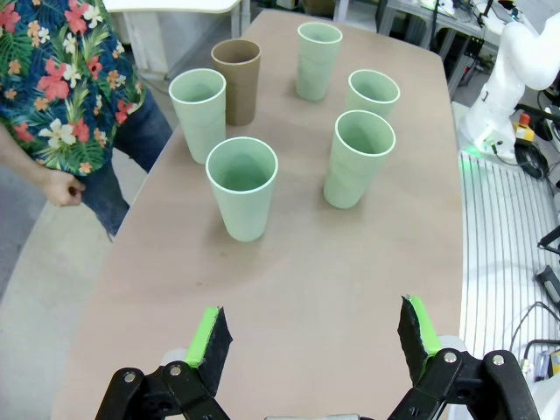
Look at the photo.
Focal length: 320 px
<question>How far does the camera sit from the spot at (160, 105)? In centimetres, please.</question>
<answer>193.8 cm</answer>
<question>Quick one: the spot at (193, 220) nearer the lens than the spot at (496, 217)? (Y/N)</question>
<answer>Y</answer>
<question>What distance separates the spot at (408, 56) from the camera? In centimetres, please.</question>
<answer>82.3 cm</answer>
<question>What distance is there between the spot at (16, 296) and the spot at (160, 105)? In centimetres, please.</question>
<answer>150.6 cm</answer>
